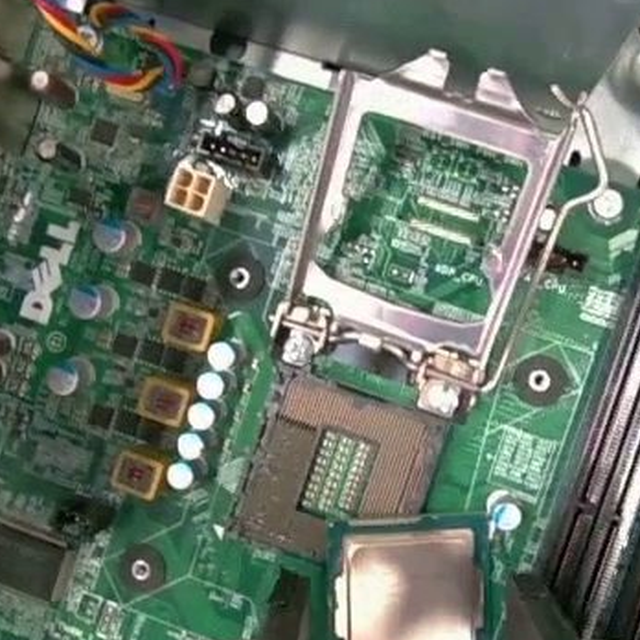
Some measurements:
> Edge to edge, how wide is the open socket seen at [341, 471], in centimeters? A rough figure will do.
4 centimeters.
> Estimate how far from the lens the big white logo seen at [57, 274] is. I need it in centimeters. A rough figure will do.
18 centimeters.
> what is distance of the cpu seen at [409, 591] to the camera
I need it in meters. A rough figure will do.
0.16 meters.
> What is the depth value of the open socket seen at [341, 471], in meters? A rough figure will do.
0.17 meters.
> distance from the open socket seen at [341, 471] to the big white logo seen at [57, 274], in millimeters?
86 millimeters.
